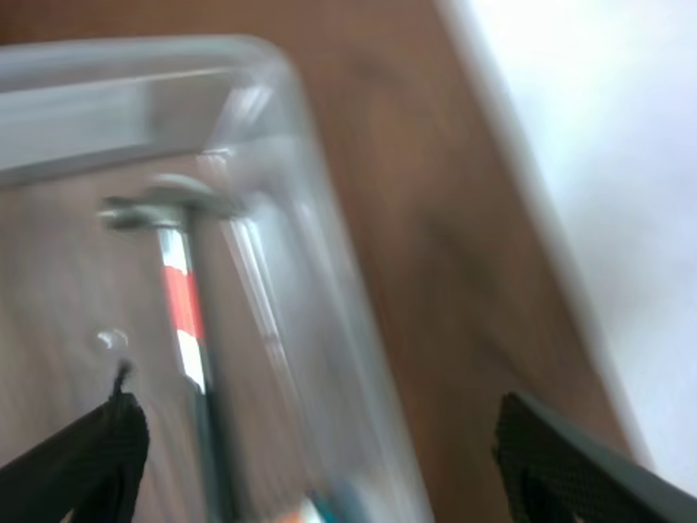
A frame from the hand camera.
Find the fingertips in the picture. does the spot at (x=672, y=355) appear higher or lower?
higher

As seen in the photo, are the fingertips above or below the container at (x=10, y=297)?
below

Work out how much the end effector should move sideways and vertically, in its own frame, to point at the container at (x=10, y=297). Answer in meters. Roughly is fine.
0.15 left and 0.04 down

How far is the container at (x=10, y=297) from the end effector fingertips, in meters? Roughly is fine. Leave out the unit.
0.20

